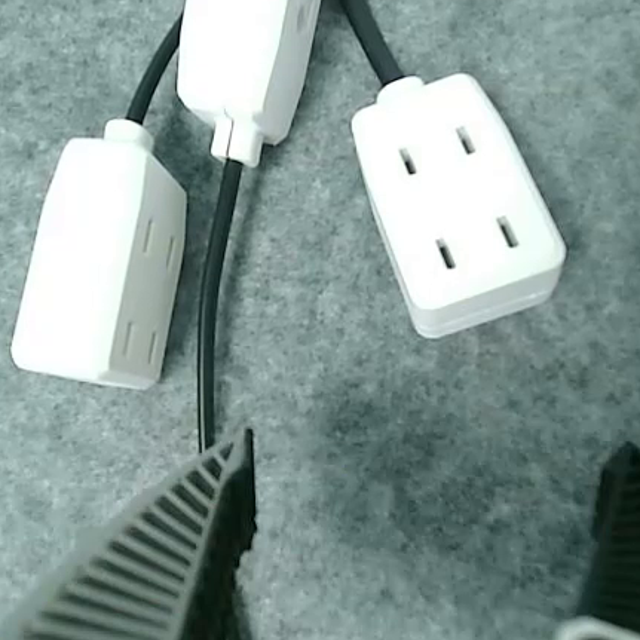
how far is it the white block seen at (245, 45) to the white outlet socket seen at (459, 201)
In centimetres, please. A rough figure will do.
~5 centimetres
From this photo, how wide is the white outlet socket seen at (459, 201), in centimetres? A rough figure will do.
~3 centimetres
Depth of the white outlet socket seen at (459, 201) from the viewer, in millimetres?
~128 millimetres
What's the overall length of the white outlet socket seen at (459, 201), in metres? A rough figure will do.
~0.06 metres
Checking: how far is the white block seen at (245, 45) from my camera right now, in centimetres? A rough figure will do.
~13 centimetres
